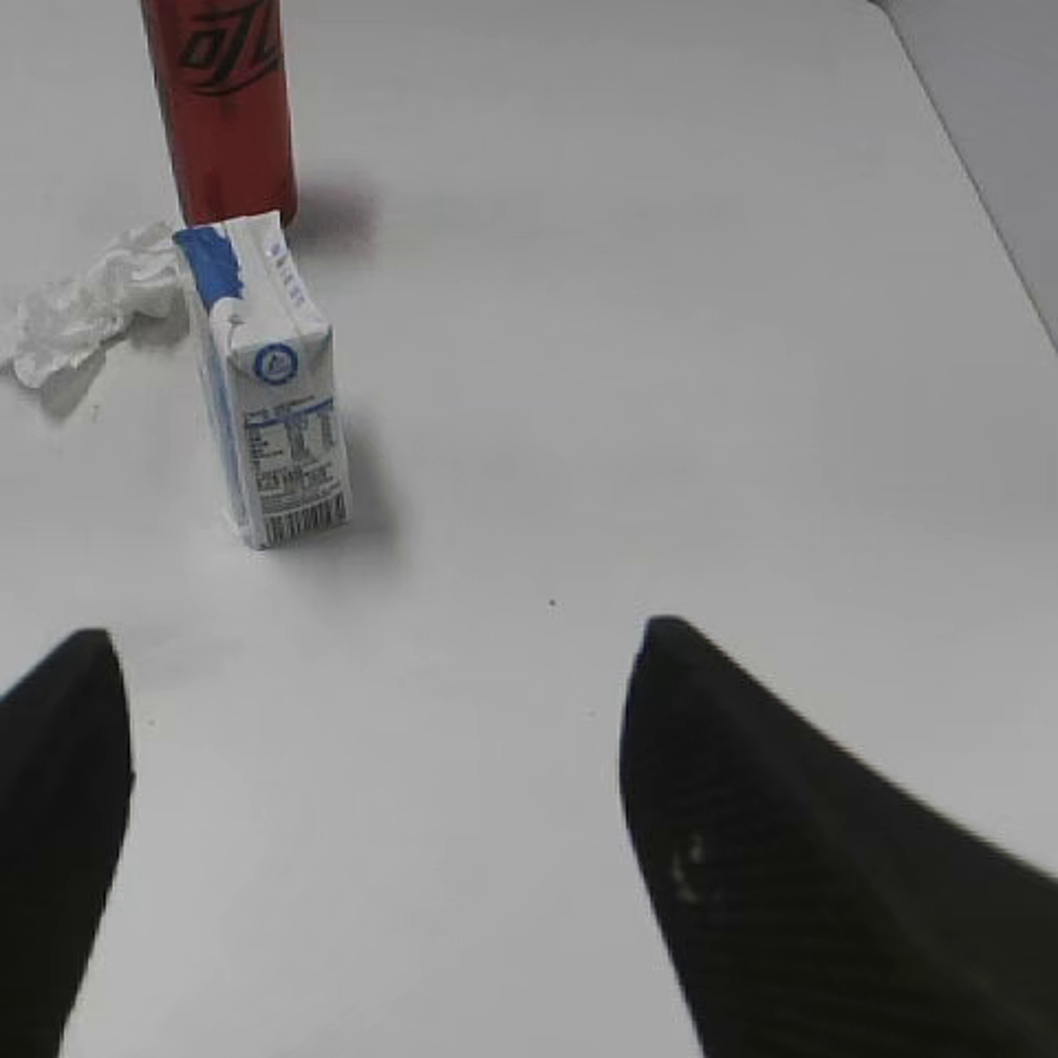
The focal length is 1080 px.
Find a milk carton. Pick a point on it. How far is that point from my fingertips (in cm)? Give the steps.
Where the fingertips would meet: at (382, 715), depth ~ 12.1 cm
Milk carton: at (267, 342), depth ~ 32.3 cm
Ahead = object depth - fingertip depth = 32.3 - 12.1 = 20.2 cm
Right of the fingertips ~ -3.6 cm
Down from the fingertips ~ -6.9 cm
Straight-line distance = sqrt(ahead**2 + right**2 + down**2) = sqrt(20.2**2 + (-3.6)**2 + (-6.9)**2) = 21.6 cm
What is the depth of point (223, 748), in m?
0.35
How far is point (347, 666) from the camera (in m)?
0.37
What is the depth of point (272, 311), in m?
0.33
